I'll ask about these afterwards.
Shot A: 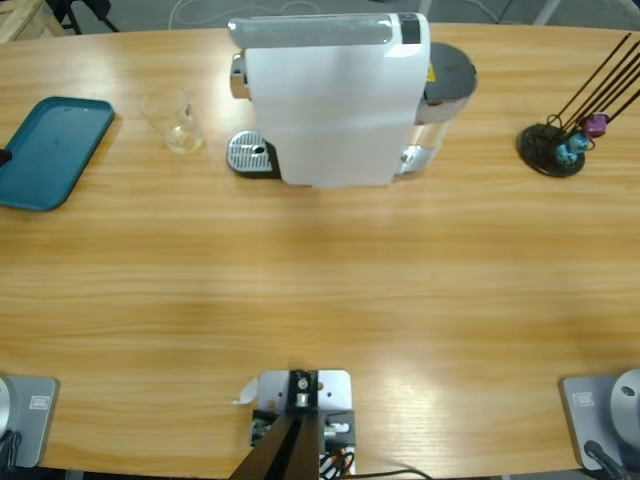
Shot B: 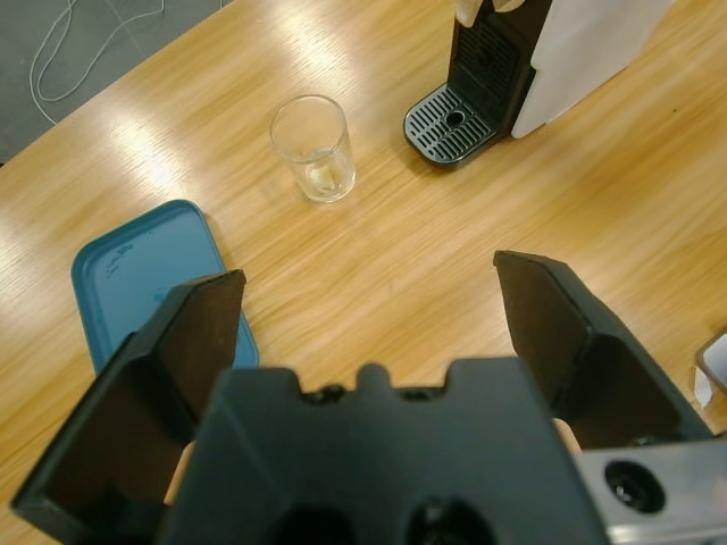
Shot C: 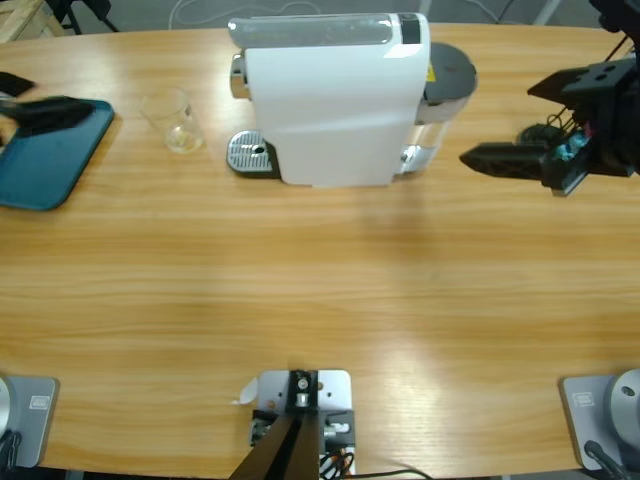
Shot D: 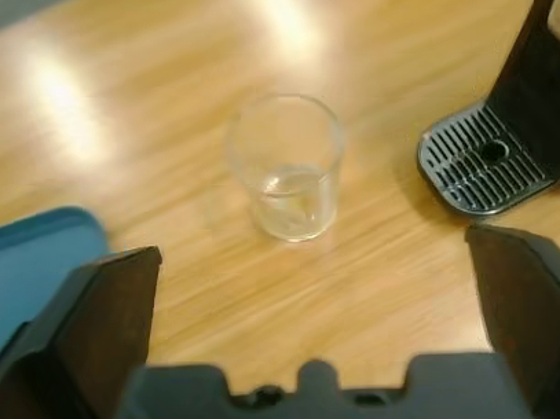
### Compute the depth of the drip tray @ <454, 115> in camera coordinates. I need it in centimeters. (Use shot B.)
36.1

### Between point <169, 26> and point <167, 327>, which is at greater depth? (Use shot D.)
point <169, 26>

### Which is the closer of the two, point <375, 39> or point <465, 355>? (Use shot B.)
point <465, 355>

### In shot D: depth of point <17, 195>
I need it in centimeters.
36.6

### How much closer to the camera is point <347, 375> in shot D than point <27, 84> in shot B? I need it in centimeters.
125.1

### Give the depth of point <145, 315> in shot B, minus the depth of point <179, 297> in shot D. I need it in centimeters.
6.7

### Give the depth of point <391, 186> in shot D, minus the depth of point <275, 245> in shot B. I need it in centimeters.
-5.2

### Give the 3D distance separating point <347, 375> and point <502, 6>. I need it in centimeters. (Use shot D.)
36.2

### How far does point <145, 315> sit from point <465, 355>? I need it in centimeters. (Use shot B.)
34.9

